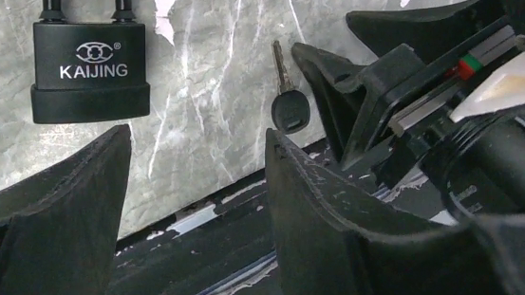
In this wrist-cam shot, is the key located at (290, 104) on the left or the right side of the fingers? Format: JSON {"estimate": "right"}
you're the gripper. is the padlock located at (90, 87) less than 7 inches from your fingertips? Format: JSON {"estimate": true}
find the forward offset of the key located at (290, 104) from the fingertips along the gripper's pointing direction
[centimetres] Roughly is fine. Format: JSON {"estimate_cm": 8}
